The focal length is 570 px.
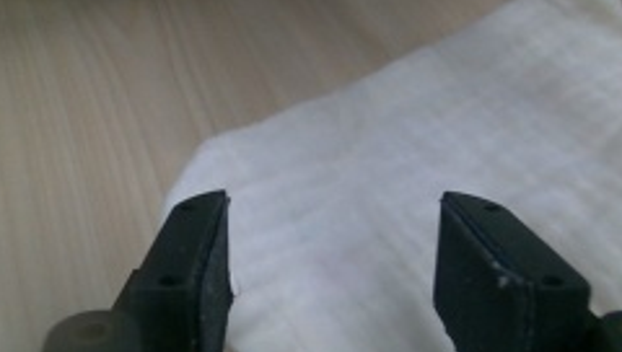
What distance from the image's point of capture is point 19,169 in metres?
0.189

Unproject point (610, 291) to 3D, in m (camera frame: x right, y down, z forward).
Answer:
(0.071, 0.027, 0.135)

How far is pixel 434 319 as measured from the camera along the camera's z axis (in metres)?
0.138

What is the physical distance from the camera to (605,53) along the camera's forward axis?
0.171 m

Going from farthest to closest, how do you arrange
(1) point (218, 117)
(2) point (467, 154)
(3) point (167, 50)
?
(3) point (167, 50) > (1) point (218, 117) > (2) point (467, 154)

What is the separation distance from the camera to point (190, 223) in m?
0.090

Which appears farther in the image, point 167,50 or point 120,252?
point 167,50

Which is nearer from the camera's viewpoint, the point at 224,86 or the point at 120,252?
the point at 120,252

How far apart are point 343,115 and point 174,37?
77 mm

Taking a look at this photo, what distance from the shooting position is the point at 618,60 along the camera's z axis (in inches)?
6.64

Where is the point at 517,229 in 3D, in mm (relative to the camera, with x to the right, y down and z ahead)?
(31, 8, 87)

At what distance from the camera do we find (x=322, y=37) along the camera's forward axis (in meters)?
0.196

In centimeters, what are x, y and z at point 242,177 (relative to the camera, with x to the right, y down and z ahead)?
(-2.1, 0.0, 17.0)

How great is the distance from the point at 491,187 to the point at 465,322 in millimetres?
72

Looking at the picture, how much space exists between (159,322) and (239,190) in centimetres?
9.9

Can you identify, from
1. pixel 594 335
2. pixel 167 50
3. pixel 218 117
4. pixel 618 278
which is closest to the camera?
pixel 594 335

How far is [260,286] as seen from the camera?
150 mm

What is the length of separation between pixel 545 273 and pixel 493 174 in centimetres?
8.5

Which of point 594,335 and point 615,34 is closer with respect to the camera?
point 594,335

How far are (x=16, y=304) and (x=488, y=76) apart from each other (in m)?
0.156

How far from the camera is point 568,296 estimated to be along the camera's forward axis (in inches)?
2.77

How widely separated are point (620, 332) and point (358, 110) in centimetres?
11.8

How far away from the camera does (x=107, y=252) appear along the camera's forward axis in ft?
0.543
